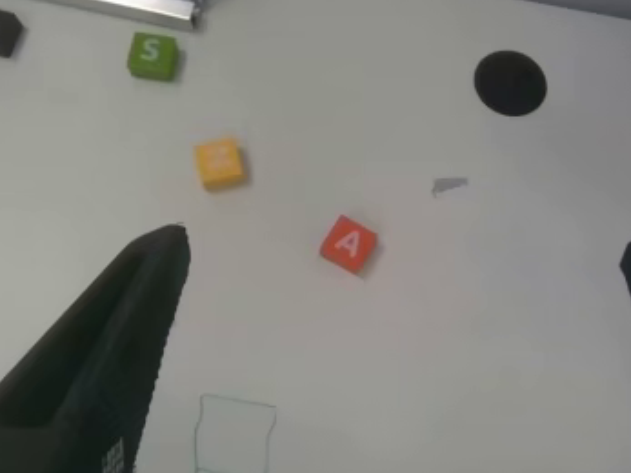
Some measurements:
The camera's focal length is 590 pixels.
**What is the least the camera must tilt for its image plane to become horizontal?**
about 18 deg

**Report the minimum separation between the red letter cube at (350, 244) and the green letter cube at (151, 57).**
about 17 cm

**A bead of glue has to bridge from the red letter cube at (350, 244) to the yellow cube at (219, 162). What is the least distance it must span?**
about 7 cm

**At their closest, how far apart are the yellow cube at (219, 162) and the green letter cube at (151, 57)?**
about 6 cm

